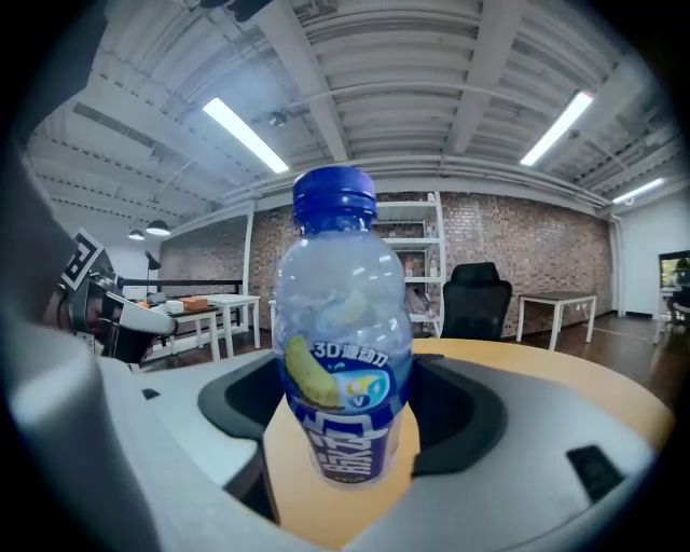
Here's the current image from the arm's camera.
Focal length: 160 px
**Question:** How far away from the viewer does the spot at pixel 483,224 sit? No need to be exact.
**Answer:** about 1.9 metres

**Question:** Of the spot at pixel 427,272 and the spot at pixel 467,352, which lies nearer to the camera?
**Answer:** the spot at pixel 467,352

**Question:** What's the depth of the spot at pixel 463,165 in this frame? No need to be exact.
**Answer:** about 1.6 metres

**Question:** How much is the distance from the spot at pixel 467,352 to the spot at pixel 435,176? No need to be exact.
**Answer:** about 2.5 metres

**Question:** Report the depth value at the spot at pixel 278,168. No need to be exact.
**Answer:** about 1.6 metres

